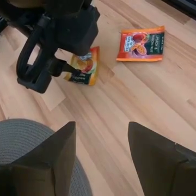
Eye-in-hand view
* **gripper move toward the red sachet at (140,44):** right: 0.082 metres; up: 0.037 metres; forward: 0.223 metres
